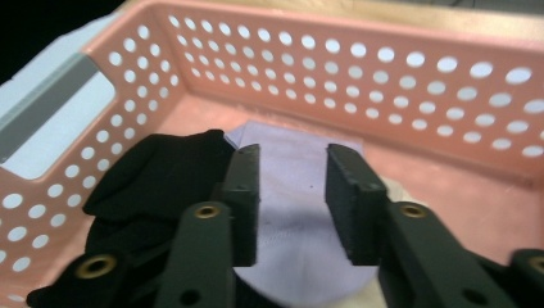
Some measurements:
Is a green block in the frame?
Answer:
no
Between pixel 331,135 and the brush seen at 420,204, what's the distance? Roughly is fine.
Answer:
I don't see a brush.
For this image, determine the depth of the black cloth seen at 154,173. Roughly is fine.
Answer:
About 20cm.
